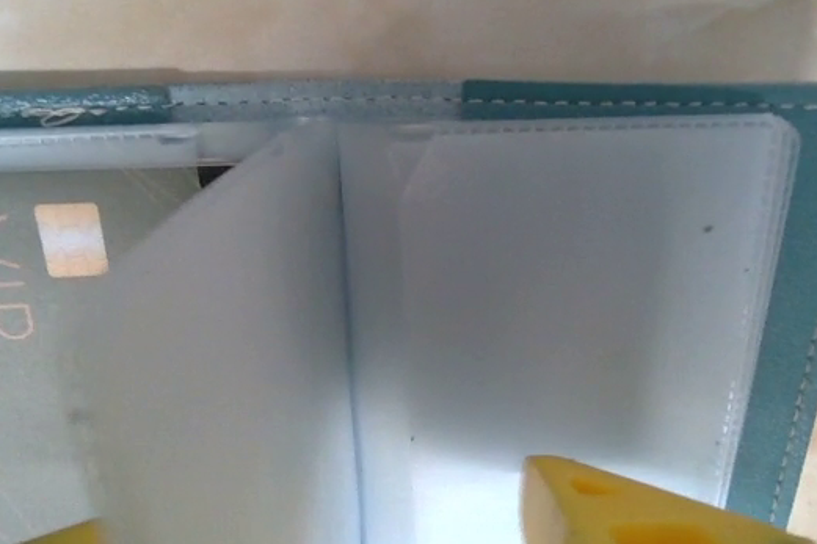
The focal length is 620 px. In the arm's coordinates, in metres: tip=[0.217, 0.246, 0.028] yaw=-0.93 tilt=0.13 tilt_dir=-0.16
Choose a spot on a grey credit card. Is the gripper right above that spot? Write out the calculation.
Grey credit card: pixel (8, 246)
Going straight down, the gripper lands at: (409, 448)
Error right in the image ≈ -0.057 m
Error up in the image ≈ 0.036 m
Image right, in the arm's axes = (cos(yaw), sin(yaw)) = (cos(-0.93), sin(-0.93)) = (0.598, -0.802)
Image up, in the arm's axes = (-sin(yaw), cos(yaw)) = (0.802, 0.598)
Move = error right × image right + error up × image up = -0.057 × (0.598, -0.802) + 0.036 × (0.802, 0.598) = (-0.005, 0.067) m
Target = tip + move = (0.217, 0.246) + (-0.005, 0.067) = (0.212, 0.313) m
Length of the move = √((-0.005)² + 0.067²) = 0.067 m
Lined up (within 0.02 m)? 0.067 ≥ 0.02, so no
